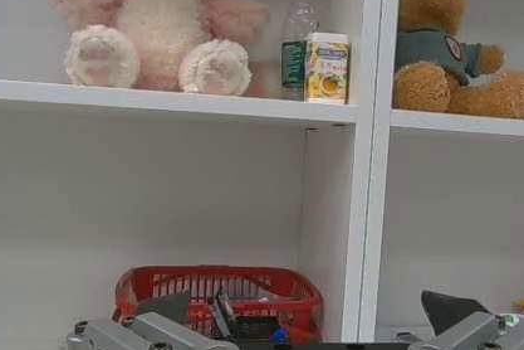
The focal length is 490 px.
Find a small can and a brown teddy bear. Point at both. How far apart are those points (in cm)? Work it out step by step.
Small can: at (327, 50), depth ≈ 53.9 cm
Brown teddy bear: at (435, 64), depth ≈ 55.4 cm
Offset in the image plane ≈ 12.4 cm
Depth offset = 55.4 - 53.9 = 1.5 cm
Straight-line distance = sqrt(offset in the image plane^2 + depth offset^2) = sqrt(12.4^2 + 1.5^2) = 12.5 cm
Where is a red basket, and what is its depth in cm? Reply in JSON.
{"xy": [254, 287], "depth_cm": 74.4}
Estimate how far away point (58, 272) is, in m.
0.704
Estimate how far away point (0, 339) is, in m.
0.698
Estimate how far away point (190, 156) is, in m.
0.723
